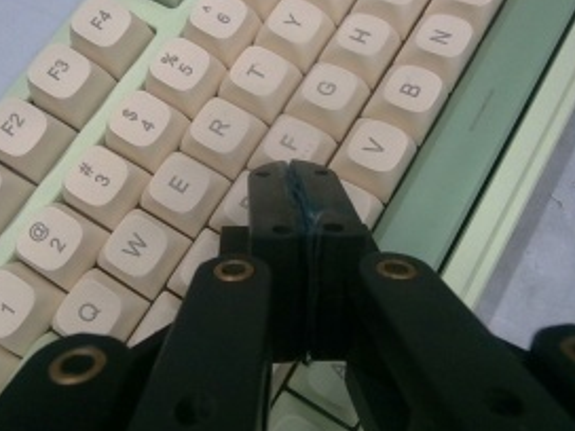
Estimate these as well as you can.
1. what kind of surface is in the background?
it's a plain, pale greyish-blue surface.
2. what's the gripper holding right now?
nothing that i can see
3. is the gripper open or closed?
it looks closed, with the two fingers together.
